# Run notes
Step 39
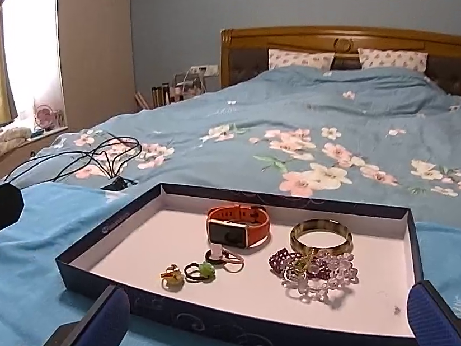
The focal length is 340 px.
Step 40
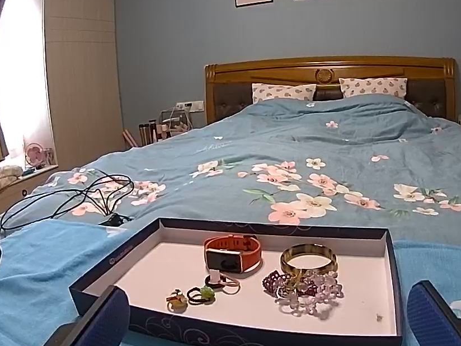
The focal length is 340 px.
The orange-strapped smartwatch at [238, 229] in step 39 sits 32.8 cm from the camera.
